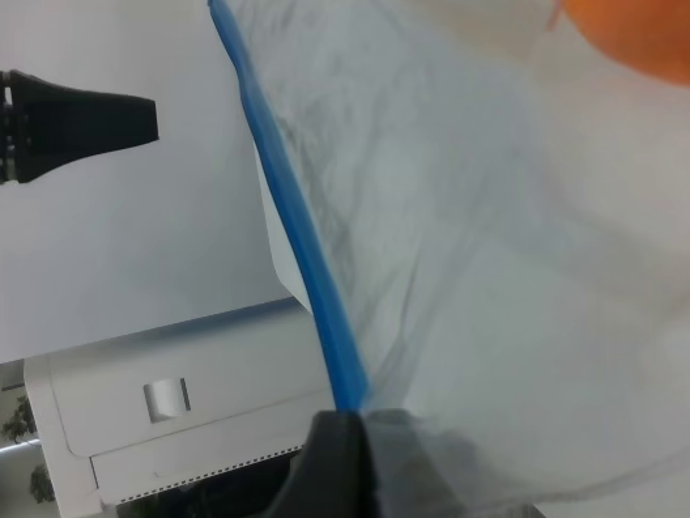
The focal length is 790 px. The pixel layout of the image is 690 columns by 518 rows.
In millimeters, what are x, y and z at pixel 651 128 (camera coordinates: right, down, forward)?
(106, -45, 277)

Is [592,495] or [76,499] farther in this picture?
[76,499]

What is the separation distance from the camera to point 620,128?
0.291 m

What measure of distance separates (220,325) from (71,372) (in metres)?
0.251

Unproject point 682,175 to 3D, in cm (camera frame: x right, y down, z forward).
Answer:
(11.2, -2.8, 26.8)

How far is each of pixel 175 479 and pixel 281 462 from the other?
19.0 centimetres

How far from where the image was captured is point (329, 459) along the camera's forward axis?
0.322 ft

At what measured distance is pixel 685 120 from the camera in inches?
10.39

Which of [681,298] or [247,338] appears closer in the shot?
[681,298]

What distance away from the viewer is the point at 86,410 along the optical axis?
52.35 inches

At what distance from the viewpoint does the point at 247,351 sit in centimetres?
138.0

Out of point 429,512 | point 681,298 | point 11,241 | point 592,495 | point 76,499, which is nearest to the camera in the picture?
point 429,512

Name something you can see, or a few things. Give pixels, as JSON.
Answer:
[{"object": "orange", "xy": [657, 7]}, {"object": "strip", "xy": [298, 229]}]

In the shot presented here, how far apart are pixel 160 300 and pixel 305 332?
0.559m

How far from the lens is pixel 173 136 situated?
2.677ft

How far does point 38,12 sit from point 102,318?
31.3 centimetres

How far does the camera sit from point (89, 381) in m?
1.319

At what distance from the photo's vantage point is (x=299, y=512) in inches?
3.42
